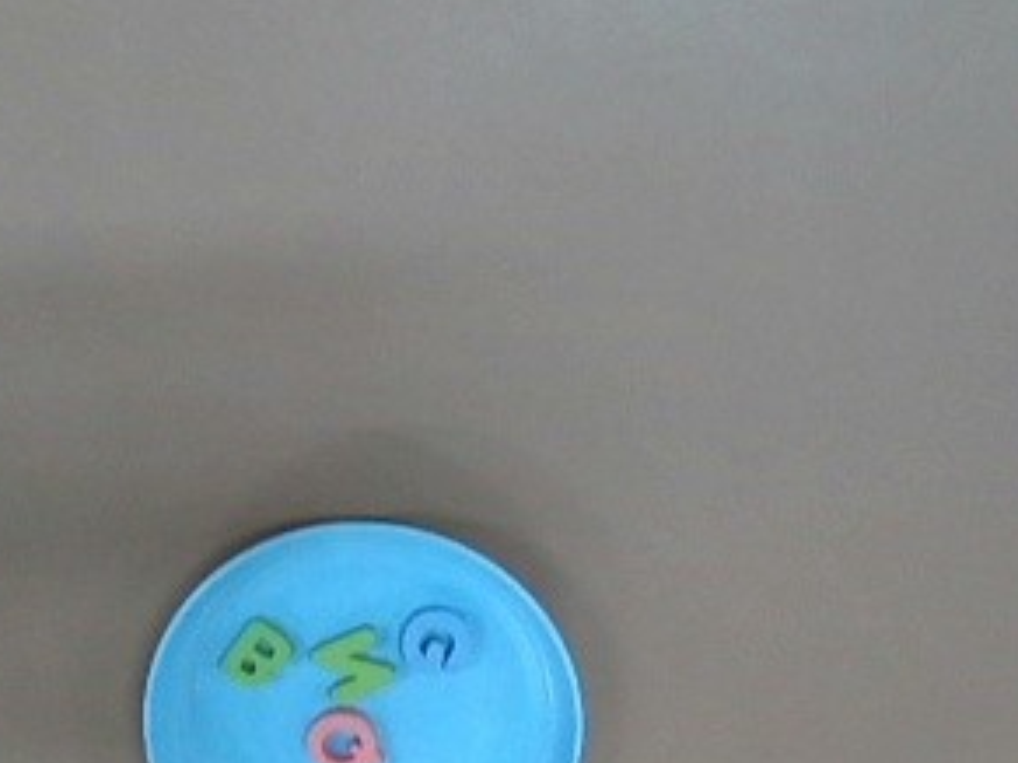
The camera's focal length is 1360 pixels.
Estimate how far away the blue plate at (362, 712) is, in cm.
61.6
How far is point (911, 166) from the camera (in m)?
0.57
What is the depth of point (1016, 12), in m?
0.56
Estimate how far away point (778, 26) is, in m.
0.56
